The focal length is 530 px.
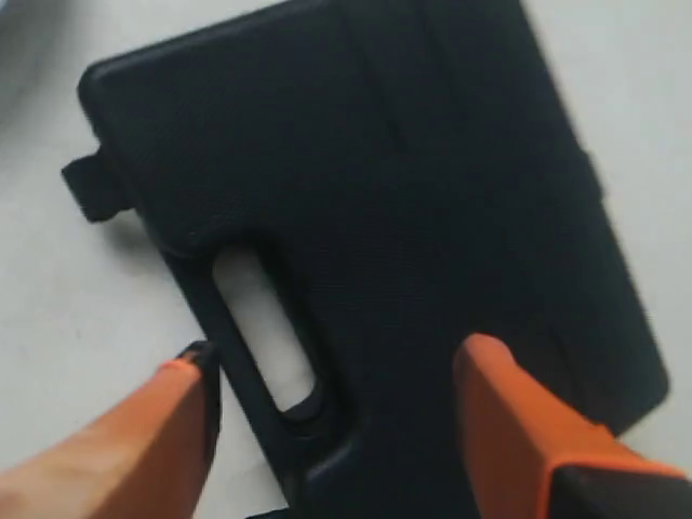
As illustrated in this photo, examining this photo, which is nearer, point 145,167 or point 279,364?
point 145,167

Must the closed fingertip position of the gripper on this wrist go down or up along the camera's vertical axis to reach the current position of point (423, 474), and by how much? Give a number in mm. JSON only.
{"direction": "down", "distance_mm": 77}

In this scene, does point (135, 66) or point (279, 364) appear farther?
point (279, 364)

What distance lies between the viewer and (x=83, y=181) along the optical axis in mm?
214

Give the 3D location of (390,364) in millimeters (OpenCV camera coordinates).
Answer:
(21, 57, 239)

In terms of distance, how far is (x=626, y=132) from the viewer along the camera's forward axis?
339 millimetres

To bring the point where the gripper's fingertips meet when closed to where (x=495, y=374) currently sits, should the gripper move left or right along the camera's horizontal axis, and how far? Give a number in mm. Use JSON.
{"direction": "right", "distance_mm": 29}

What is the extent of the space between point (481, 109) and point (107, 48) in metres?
0.18

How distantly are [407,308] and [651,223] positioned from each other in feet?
0.68

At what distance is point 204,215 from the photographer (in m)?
0.20

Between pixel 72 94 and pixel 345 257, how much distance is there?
5.72 inches

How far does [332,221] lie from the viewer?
0.22 m

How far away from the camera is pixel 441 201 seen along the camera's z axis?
0.24 metres

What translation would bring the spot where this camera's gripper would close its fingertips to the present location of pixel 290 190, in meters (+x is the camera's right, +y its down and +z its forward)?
(-0.021, -0.051, 0.096)

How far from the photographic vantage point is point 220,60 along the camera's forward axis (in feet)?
0.67

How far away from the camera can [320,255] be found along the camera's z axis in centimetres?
22.3

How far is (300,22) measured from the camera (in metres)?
0.21

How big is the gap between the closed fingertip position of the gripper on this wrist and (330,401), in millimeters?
146

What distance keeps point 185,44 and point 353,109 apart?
7.0 cm

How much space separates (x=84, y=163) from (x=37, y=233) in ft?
0.17

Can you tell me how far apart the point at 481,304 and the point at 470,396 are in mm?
152

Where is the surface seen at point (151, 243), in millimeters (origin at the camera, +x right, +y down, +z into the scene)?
(-92, 3, 256)

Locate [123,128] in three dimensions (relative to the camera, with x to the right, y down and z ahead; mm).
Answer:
(-79, -39, 193)

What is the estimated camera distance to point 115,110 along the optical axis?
0.19 metres
